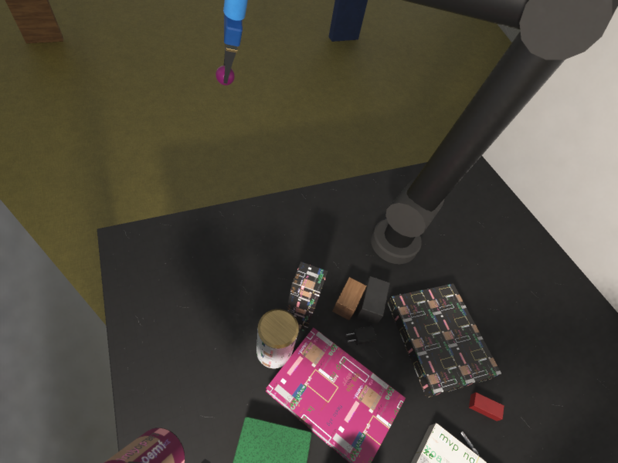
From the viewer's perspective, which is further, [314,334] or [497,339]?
[497,339]

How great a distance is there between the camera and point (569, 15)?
39.8 centimetres

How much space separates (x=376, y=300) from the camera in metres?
0.73

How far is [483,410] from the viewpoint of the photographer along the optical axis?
0.67 metres

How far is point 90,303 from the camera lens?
5.345 ft

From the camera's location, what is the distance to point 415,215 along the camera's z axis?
0.71m

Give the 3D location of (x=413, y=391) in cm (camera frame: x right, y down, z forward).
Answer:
(19.3, 29.6, 68.7)

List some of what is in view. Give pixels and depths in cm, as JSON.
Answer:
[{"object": "can", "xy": [276, 338], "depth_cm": 58.7}, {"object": "block", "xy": [349, 299], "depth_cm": 72.7}, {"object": "book", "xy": [337, 398], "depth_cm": 64.1}]

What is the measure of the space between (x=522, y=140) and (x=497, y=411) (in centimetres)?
67.8

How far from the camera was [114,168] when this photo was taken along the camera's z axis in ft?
6.83

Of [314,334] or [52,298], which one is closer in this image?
[314,334]

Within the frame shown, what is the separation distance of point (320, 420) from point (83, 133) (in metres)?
2.27

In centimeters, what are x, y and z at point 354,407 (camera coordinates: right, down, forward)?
(7.9, 30.2, 63.6)

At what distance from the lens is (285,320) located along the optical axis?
1.986 feet

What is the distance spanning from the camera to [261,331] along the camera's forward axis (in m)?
0.59

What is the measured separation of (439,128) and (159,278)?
2.46m

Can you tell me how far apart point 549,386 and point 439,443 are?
0.929 feet

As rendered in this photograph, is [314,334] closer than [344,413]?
No
